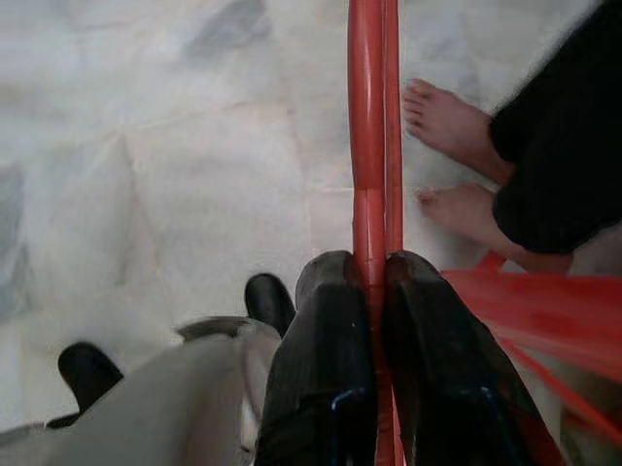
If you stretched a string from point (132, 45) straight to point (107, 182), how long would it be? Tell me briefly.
Around 241 mm.
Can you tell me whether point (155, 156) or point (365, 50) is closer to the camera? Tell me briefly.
Point (365, 50) is nearer the lens.
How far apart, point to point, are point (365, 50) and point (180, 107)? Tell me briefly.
It comes to 642 mm.
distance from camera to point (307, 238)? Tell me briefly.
649 mm or so.
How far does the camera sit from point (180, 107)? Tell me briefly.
I'd say 668 mm.
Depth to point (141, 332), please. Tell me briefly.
645 mm from the camera.
